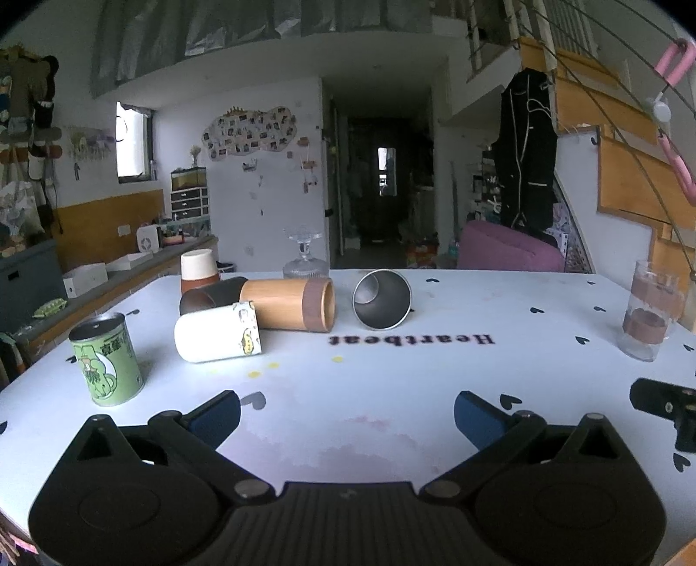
the white cup at 218,333 z distance from camera: 34.5 cm
the dark cup at 209,298 z distance from camera: 39.1 cm
pixel 496,160 z distance from camera: 120.5 cm
pixel 197,137 z distance from camera: 250.4 cm
pixel 152,374 z distance from camera: 33.9 cm
pixel 361,373 z distance from camera: 34.5 cm
foreground pick, pixel 300,139 vs pixel 555,352: pixel 555,352
